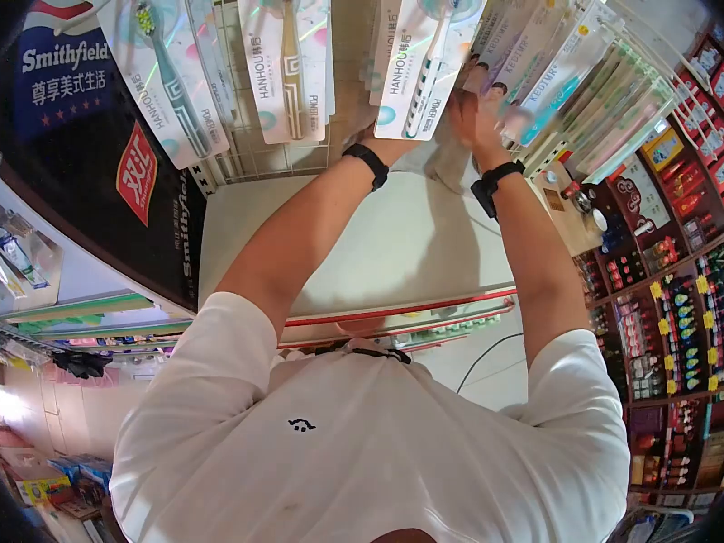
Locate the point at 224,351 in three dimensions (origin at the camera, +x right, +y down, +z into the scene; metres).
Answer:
(-0.117, 0.069, 0.210)

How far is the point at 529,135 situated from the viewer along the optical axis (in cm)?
26.9

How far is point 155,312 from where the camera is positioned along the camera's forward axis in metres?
0.434

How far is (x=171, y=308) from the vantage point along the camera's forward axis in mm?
466

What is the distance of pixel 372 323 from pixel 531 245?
0.647 metres

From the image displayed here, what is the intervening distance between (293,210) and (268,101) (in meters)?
0.125

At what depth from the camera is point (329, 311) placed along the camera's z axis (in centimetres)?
45.6

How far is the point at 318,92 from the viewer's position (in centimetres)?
21.7

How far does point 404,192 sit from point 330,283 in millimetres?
236

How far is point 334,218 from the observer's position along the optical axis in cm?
32.6

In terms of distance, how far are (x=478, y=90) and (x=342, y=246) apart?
0.345m

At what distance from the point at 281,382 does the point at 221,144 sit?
0.266 m

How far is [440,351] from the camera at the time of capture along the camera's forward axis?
1505 millimetres

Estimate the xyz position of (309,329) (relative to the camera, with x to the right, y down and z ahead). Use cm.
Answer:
(-12.6, 14.1, 65.3)

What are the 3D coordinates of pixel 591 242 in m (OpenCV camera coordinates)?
(1.507, -0.178, 1.353)

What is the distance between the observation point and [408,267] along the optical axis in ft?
1.605

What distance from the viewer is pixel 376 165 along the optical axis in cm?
35.0

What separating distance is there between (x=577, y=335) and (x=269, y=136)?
0.397 m
